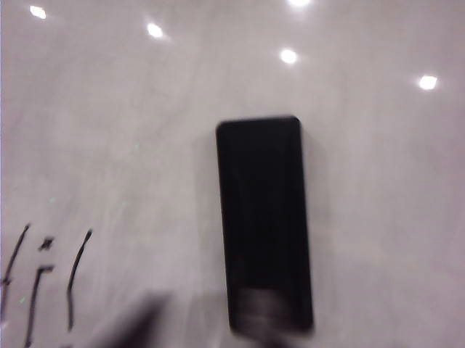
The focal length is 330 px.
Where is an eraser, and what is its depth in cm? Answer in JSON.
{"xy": [265, 221], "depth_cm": 20.7}
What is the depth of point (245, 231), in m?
0.211
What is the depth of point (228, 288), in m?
0.217
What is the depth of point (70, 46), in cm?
23.7
